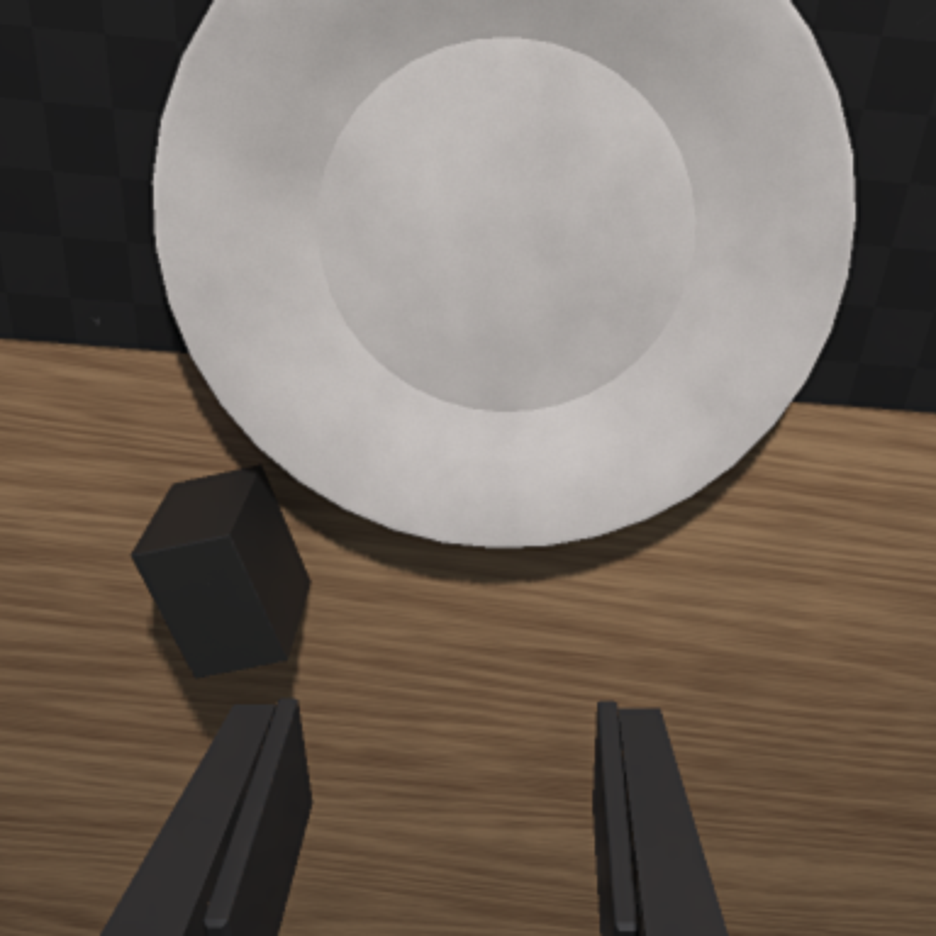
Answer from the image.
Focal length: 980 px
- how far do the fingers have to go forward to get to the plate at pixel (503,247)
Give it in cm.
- ~26.0 centimeters
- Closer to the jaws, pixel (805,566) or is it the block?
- The block
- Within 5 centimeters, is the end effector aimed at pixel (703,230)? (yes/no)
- No
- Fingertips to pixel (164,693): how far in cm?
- ~38.5 centimeters
